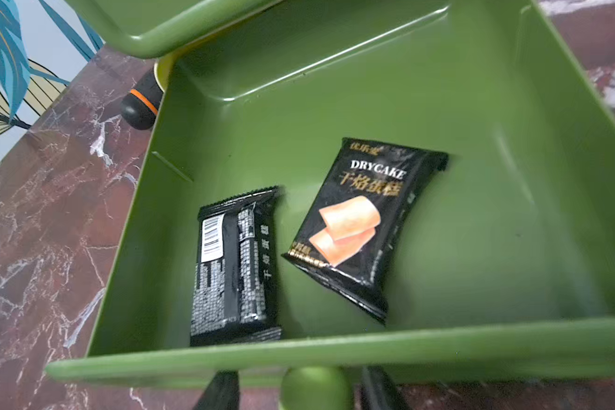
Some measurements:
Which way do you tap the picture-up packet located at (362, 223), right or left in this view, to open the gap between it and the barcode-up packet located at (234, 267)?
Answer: Right.
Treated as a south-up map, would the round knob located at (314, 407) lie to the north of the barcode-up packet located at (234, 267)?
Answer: Yes.
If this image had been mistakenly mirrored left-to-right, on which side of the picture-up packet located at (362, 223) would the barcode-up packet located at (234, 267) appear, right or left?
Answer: Right.
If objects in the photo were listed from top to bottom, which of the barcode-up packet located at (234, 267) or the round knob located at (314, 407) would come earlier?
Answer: The barcode-up packet.
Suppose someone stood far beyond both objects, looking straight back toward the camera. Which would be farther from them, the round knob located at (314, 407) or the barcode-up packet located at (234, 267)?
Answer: The round knob.
